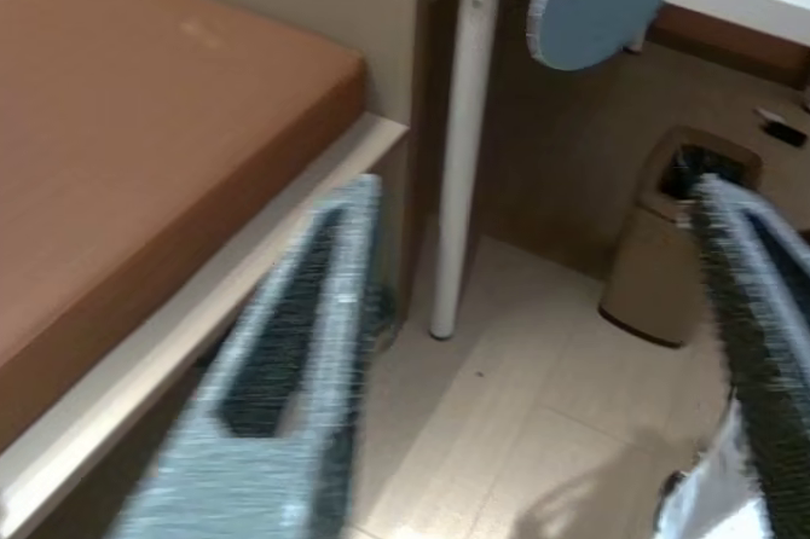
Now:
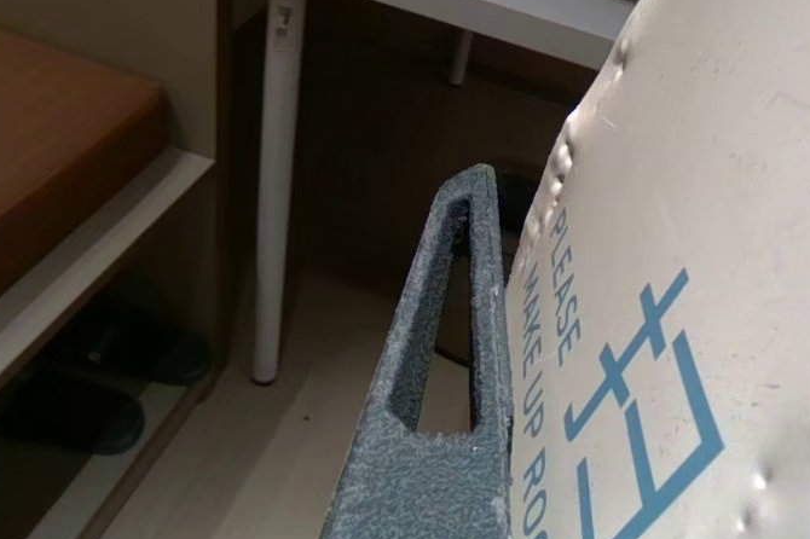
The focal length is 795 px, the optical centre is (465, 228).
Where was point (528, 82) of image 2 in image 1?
[711, 49]
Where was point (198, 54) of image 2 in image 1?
[397, 26]
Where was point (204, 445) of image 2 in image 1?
[387, 392]
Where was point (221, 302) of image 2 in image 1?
[406, 260]
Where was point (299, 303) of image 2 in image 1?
[475, 265]
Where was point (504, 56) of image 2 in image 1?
[687, 21]
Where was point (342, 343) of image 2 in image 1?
[516, 305]
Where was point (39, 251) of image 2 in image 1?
[256, 207]
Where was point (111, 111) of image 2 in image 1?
[319, 79]
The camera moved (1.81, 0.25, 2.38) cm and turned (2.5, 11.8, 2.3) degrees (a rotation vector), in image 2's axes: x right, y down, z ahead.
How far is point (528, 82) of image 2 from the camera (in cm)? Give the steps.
Same point in image 1: (711, 49)
Lens distortion: small
Without the rotation = (711, 49) rotated by (-2.5, -11.8, -2.3) degrees = (532, 85)
Disparity in x = 532 - 528 = 4 px, too small to triangulate
Depth ~ 217.3 cm
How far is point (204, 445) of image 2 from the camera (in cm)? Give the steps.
Same point in image 1: (387, 392)
Lens distortion: small
Without the rotation = (387, 392) rotated by (-2.5, -11.8, -2.3) degrees = (222, 443)
Disparity in x = 222 - 204 = 18 px
Pixels from centre = 222 - 465 = -243 px
Depth = (focal length * move right - pixels from centre * move ahead) / disparity = (795 * 1.81 - (-243) * 2.38) / 18 = (1438.95 - (-578.34)) / 18 = 2017.29 / 18 = 112.1 cm
